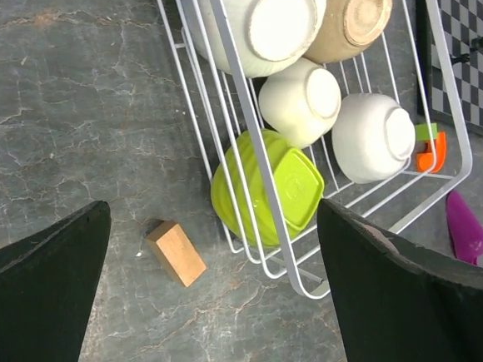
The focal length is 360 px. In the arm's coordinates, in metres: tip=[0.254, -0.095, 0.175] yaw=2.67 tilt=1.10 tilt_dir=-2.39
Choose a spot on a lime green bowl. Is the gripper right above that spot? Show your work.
Lime green bowl: at (297, 176)
Spot straight below the gripper: (98, 207)
Error right in the picture: about 0.149 m
Error up in the picture: about 0.025 m
Picture right, in the arm's axes = (cos(yaw), sin(yaw)) = (cos(2.67), sin(2.67)) = (-0.891, 0.454)
Picture up, in the arm's axes = (-sin(yaw), cos(yaw)) = (-0.454, -0.891)
Move = error right * picture right + error up * picture up = 0.149 * (-0.891, 0.454) + 0.025 * (-0.454, -0.891) = (-0.144, 0.045) m
Target = tip + move = (0.254, -0.095) + (-0.144, 0.045) = (0.110, -0.050) m
Distance to move = sqrt((-0.144)^2 + 0.045^2) = 0.151 m
Lined up (within 0.02 m)? 0.151 >= 0.02, so no
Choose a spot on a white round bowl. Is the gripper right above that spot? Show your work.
White round bowl: at (373, 128)
Spot straight below the gripper: (98, 207)
Error right in the picture: about 0.270 m
Error up in the picture: about 0.082 m
Picture right, in the arm's axes = (cos(yaw), sin(yaw)) = (cos(2.67), sin(2.67)) = (-0.891, 0.454)
Picture up, in the arm's axes = (-sin(yaw), cos(yaw)) = (-0.454, -0.891)
Move = error right * picture right + error up * picture up = 0.270 * (-0.891, 0.454) + 0.082 * (-0.454, -0.891) = (-0.278, 0.050) m
Target = tip + move = (0.254, -0.095) + (-0.278, 0.050) = (-0.024, -0.045) m
Distance to move = sqrt((-0.278)^2 + 0.050^2) = 0.282 m
Lined up (within 0.02 m)? 0.282 >= 0.02, so no
